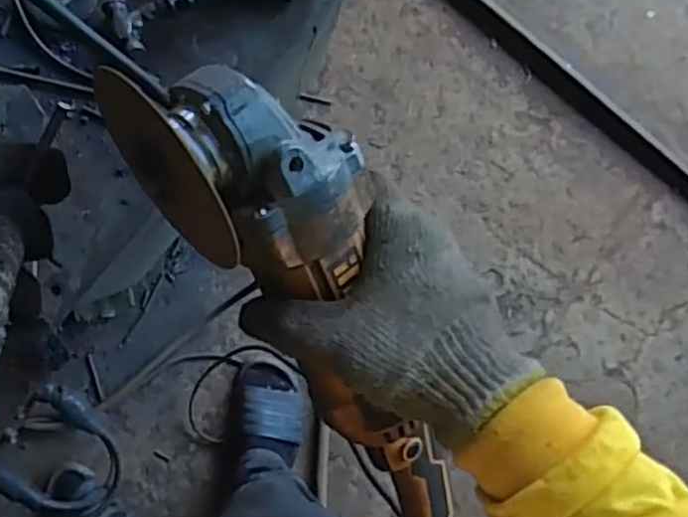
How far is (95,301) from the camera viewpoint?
115.6 cm

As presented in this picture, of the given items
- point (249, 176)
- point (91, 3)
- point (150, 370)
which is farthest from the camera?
point (150, 370)

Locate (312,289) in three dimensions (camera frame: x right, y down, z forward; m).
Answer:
(-0.017, 0.015, 0.348)

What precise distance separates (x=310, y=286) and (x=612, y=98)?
1051mm

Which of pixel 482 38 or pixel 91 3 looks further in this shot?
pixel 482 38

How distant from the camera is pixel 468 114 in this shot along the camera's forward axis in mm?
1247

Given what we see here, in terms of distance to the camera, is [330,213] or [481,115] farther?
[481,115]

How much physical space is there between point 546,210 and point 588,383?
0.959 feet

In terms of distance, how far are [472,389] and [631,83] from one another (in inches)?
42.47

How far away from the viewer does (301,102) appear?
3.964ft

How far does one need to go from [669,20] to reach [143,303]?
100.6 centimetres

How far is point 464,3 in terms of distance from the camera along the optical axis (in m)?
1.24

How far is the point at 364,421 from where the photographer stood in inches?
16.27

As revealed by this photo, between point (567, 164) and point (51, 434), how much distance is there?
0.96m

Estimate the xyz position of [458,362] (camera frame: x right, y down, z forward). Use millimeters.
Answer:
(50, 47, 343)

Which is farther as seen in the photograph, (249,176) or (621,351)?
(621,351)

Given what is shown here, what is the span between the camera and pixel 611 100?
1.26 m

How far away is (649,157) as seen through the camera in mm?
1267

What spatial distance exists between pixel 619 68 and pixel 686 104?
12.6cm

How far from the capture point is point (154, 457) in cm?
118.2

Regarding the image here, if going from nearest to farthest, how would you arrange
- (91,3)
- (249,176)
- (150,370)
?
(249,176) < (91,3) < (150,370)

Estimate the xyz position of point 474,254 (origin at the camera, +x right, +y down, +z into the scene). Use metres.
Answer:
(0.212, -0.009, 1.265)

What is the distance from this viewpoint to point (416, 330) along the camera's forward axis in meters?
0.34
